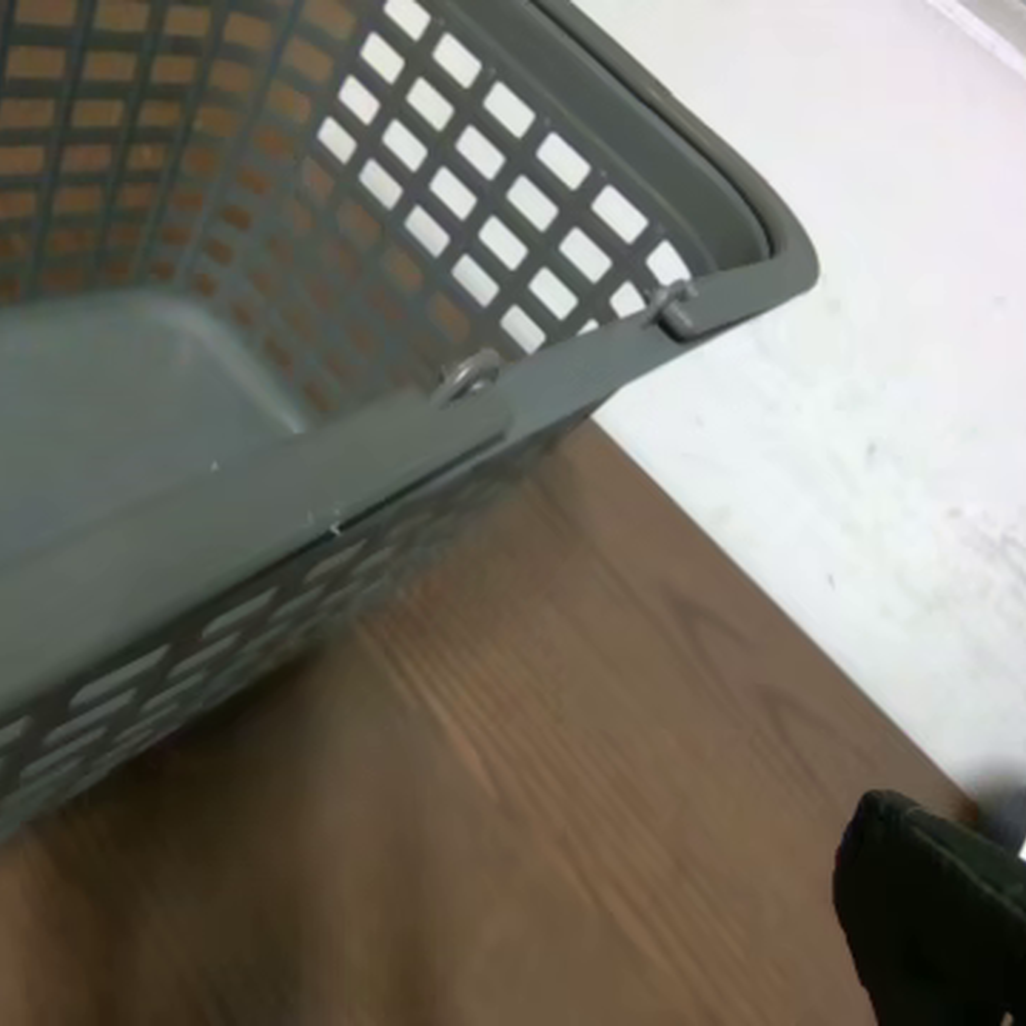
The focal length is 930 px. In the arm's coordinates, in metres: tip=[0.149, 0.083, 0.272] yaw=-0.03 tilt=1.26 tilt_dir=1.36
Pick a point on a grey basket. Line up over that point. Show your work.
Grey basket: pixel (400, 175)
Spot straight below the gripper: below the image
Offset right in the image: about 0.061 m
Offset up in the image: about 0.384 m
Image right, in the arm's axes = (cos(yaw), sin(yaw)) = (cos(-0.03), sin(-0.03)) = (1.000, -0.030)
Image up, in the arm's axes = (-sin(yaw), cos(yaw)) = (0.030, 1.000)
Move = offset right * image right + offset up * image up = 0.061 * (1.000, -0.030) + 0.384 * (0.030, 1.000) = (0.073, 0.382) m
New position = tip + move = (0.149, 0.083) + (0.073, 0.382) = (0.222, 0.465) m
Length of the move = sqrt(0.073^2 + 0.382^2) = 0.389 m
Lined up before moving (within 0.02 m)? 0.389 >= 0.02, so no
